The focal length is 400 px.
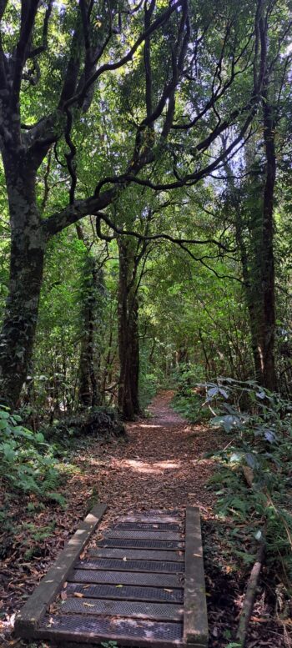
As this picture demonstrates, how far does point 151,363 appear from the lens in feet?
79.5

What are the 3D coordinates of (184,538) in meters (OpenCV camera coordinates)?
(0.35, 1.95, 3.60)

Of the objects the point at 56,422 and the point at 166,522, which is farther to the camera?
the point at 56,422

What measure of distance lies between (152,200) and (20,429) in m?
7.42

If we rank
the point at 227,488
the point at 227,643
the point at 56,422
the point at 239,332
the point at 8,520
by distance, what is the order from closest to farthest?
the point at 227,643, the point at 8,520, the point at 227,488, the point at 56,422, the point at 239,332

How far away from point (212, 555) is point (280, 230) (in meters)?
6.59

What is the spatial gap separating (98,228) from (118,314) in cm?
410

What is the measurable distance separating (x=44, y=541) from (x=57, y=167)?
27.7 ft

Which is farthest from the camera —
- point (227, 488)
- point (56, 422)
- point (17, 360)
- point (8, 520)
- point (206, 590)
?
point (56, 422)

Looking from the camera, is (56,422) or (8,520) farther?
(56,422)

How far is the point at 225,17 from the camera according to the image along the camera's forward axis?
6.17 meters

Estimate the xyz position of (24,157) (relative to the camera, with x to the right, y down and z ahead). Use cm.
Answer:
(-193, -265, 630)

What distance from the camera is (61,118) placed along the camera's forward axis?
18.7ft

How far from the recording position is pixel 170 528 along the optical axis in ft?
12.8

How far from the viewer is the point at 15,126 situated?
20.5ft

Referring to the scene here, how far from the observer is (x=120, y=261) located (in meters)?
11.3

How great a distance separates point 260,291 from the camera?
7043 mm

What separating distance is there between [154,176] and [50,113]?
2298 millimetres

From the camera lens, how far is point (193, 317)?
1204 cm

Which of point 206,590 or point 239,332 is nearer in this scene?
point 206,590

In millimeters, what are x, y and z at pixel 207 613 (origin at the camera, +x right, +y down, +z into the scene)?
(397, 1873, 2561)

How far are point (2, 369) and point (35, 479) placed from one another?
176 centimetres

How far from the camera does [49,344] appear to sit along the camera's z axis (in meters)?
8.38
